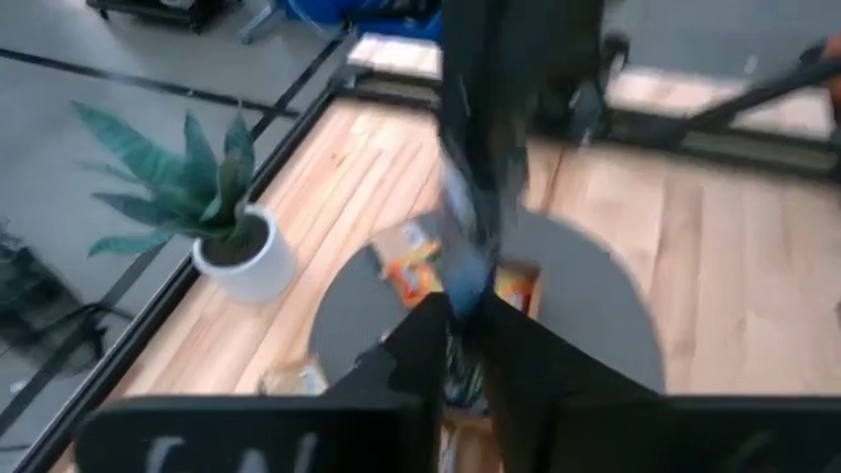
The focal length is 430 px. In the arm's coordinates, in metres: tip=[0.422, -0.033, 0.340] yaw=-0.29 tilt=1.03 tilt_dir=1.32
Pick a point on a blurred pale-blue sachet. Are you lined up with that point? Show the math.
Blurred pale-blue sachet: at (460, 256)
Where the gripper would land if lowered straight down: (463, 314)
Error right in the picture ≈ 0.000 m
Error up in the picture ≈ -0.001 m
Picture right, in the arm's axes = (cos(yaw), sin(yaw)) = (cos(-0.29), sin(-0.29)) = (0.958, -0.286)
Picture up, in the arm's axes = (-sin(yaw), cos(yaw)) = (0.286, 0.958)
Move = error right * picture right + error up * picture up = 0.000 * (0.958, -0.286) + (-0.001) * (0.286, 0.958) = (0.000, -0.001) m
New position = tip + move = (0.422, -0.033) + (0.000, -0.001) = (0.422, -0.034) m
Length of the move = sqrt(0.000^2 + (-0.001)^2) = 0.001 m
Lined up (within 0.02 m)? 0.001 < 0.02, so yes
